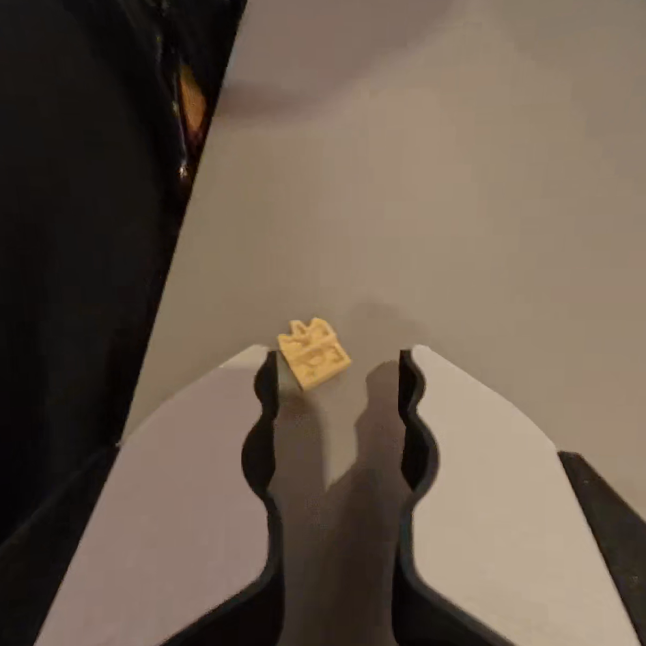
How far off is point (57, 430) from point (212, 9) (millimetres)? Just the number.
149
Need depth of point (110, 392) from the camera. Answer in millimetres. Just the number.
159
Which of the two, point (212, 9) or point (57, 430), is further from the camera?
point (212, 9)
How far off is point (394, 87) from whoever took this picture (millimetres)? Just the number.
204
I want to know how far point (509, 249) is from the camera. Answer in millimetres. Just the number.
180
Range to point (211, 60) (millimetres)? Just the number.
205
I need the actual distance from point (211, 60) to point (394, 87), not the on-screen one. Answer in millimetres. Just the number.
64
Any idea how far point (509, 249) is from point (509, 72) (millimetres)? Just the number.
70
